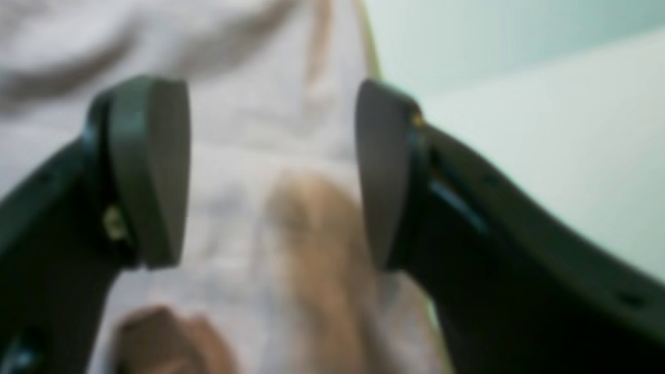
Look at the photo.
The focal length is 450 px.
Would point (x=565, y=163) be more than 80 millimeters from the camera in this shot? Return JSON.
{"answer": true}
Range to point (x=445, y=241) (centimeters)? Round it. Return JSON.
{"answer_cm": 8}
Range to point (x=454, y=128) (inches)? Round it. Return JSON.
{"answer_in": 7}
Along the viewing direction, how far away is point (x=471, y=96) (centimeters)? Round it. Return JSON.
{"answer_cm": 17}
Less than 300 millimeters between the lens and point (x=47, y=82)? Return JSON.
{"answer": true}
